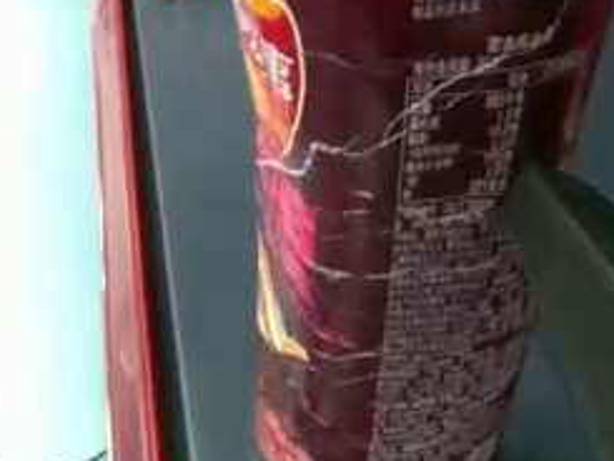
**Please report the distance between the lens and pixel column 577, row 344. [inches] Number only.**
4.6

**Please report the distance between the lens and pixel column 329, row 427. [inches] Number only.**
7.3

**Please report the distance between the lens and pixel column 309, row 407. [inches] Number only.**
7.3

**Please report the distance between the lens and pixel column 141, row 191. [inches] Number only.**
14.6

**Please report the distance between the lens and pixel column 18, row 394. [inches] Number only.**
55.6

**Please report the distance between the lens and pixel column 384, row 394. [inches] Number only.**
6.8

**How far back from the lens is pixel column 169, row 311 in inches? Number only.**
12.5

